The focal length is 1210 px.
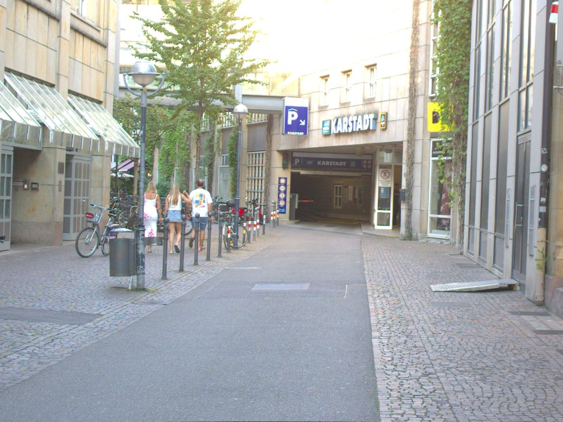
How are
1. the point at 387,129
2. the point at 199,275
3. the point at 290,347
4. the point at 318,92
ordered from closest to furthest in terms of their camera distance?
the point at 290,347
the point at 199,275
the point at 387,129
the point at 318,92

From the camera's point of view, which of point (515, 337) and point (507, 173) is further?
point (507, 173)

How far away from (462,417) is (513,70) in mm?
14877

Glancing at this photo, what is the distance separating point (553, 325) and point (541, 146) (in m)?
3.84

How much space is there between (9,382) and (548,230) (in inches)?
354

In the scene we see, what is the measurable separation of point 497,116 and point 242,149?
34263 millimetres

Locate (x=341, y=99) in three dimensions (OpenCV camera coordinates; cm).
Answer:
(234, -432, 4704)

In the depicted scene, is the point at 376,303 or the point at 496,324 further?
the point at 376,303

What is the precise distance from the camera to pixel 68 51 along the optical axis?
29.1 metres

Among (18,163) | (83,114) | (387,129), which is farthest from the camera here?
(387,129)

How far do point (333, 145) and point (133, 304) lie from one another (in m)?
32.2

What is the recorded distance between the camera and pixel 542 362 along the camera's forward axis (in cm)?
1079

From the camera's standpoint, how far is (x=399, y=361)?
10.7 metres

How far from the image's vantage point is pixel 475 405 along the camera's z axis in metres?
8.62

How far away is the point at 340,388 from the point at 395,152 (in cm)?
3673

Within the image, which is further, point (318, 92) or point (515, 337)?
point (318, 92)

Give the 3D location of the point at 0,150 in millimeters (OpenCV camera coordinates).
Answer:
(-5605, -1191, 23935)

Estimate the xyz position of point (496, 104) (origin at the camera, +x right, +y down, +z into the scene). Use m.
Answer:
(4.48, -2.21, 25.19)

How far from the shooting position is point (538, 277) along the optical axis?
1705cm

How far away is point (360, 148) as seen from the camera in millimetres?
49469

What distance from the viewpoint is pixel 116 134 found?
98.3 feet

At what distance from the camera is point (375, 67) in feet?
143

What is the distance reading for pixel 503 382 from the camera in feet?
31.6
